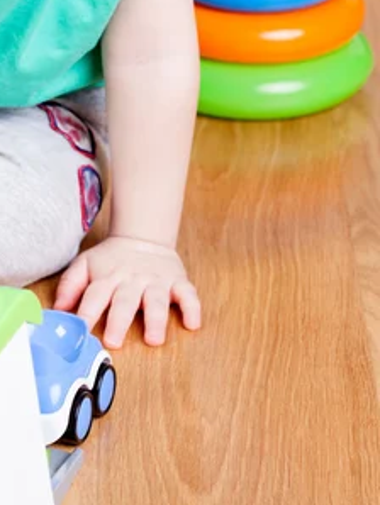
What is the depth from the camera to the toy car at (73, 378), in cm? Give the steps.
Opposite edges: (58, 310), (78, 446)
Actual size across the line of sight ~ 7.7 cm
Size in pixels = sqrt((78 - 58)**2 + (446 - 310)**2) = 137 px
Focal length ~ 2400 px
Distance = focal length * actual size / size in pixels = 2400 * 7.7 / 137 = 134.9 cm
